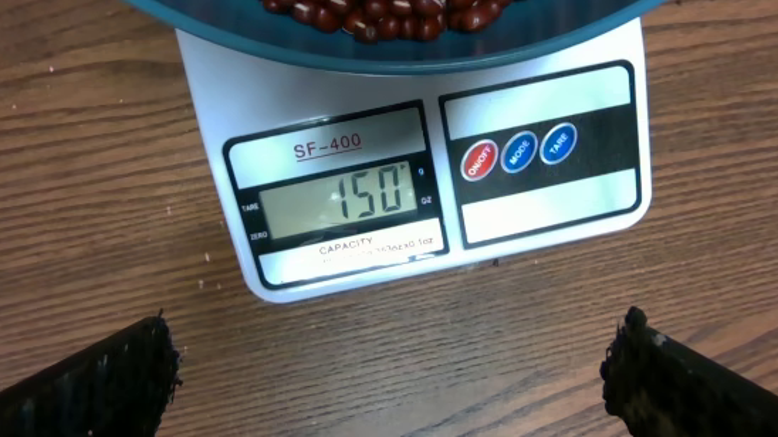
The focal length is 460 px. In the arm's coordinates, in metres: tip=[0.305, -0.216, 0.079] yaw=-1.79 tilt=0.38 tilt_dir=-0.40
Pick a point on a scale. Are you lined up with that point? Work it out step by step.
Scale: pixel (395, 176)
Spot straight below the gripper: (384, 259)
Error right in the image ≈ 0.002 m
Error up in the image ≈ 0.030 m
Image right, in the arm's axes = (cos(yaw), sin(yaw)) = (cos(-1.79), sin(-1.79)) = (-0.217, -0.976)
Image up, in the arm's axes = (-sin(yaw), cos(yaw)) = (0.976, -0.217)
Move = error right × image right + error up × image up = 0.002 × (-0.217, -0.976) + 0.030 × (0.976, -0.217) = (0.029, -0.008) m
Target = tip + move = (0.305, -0.216) + (0.029, -0.008) = (0.334, -0.224) m
Distance to move = √(0.029² + (-0.008)²) = 0.030 m
Lined up (within 0.02 m)? 0.030 ≥ 0.02, so no
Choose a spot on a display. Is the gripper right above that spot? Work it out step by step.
Display: pixel (338, 200)
Spot straight below the gripper: (384, 259)
Error right in the image ≈ -0.017 m
Error up in the image ≈ 0.022 m
Image right, in the arm's axes = (cos(yaw), sin(yaw)) = (cos(-1.79), sin(-1.79)) = (-0.217, -0.976)
Image up, in the arm's axes = (-sin(yaw), cos(yaw)) = (0.976, -0.217)
Move = error right × image right + error up × image up = -0.017 × (-0.217, -0.976) + 0.022 × (0.976, -0.217) = (0.025, 0.012) m
Target = tip + move = (0.305, -0.216) + (0.025, 0.012) = (0.330, -0.204) m
Distance to move = √(0.025² + 0.012²) = 0.028 m
Lined up (within 0.02 m)? 0.028 ≥ 0.02, so no
